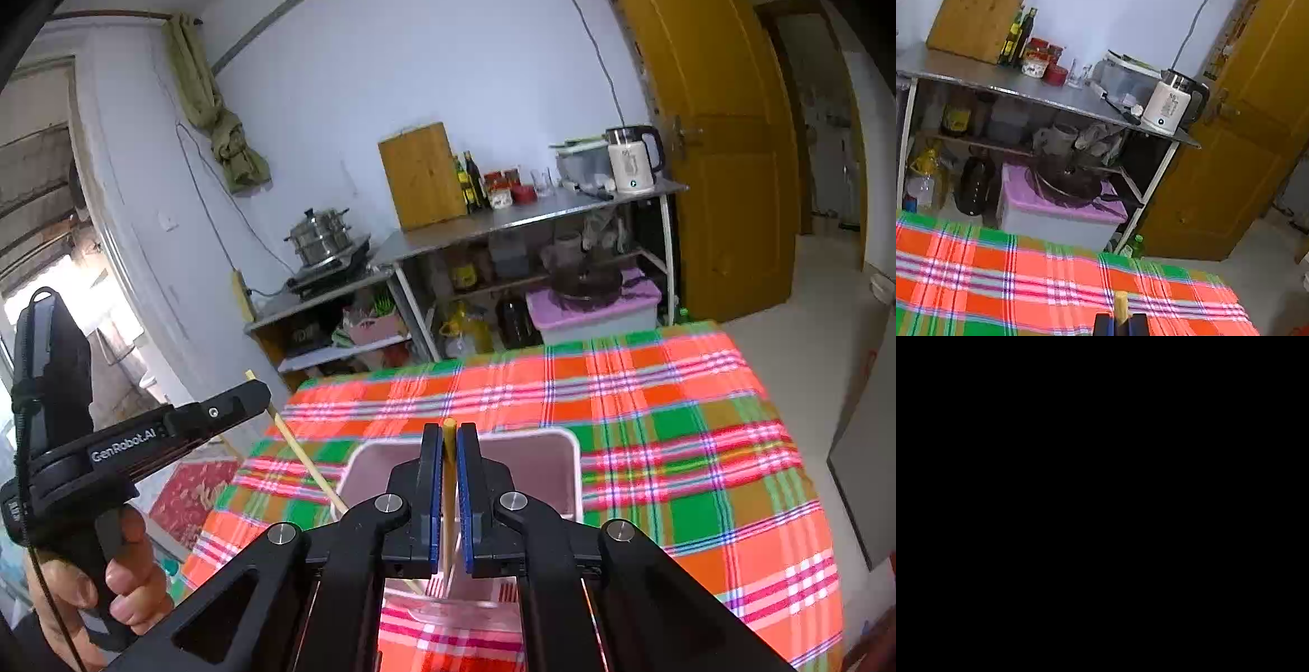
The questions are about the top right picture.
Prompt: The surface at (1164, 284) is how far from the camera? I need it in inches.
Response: 20.1 in

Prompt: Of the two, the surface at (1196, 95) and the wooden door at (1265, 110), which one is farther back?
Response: the wooden door at (1265, 110)

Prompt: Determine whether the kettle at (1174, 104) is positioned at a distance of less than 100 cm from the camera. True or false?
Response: false

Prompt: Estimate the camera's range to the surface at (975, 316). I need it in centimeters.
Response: 31.4 cm

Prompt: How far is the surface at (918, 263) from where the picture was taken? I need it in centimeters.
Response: 35.7 cm

